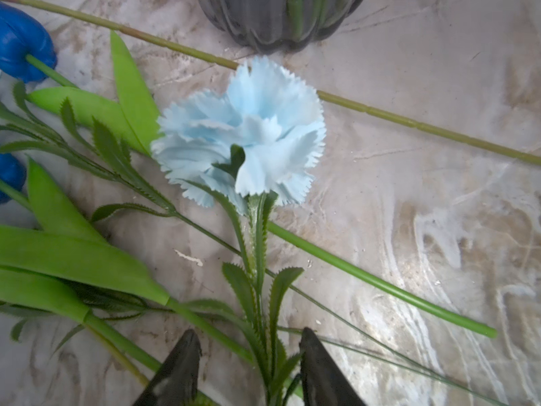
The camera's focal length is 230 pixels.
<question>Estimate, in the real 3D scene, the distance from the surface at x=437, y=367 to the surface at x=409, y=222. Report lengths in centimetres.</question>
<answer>about 6.7 cm</answer>
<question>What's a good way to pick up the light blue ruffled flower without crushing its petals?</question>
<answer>Grip it gently by the stem</answer>
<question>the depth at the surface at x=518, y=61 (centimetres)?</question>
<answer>about 13.8 cm</answer>
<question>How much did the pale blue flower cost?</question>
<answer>I can't tell its price from a photo.</answer>
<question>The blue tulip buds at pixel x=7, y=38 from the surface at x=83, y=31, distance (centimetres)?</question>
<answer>about 4.2 cm</answer>
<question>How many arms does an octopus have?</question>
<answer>Eight</answer>
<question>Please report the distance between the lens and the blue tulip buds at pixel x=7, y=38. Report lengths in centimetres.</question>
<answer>about 11.5 cm</answer>
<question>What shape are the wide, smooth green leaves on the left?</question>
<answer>Long, with pointed tips</answer>
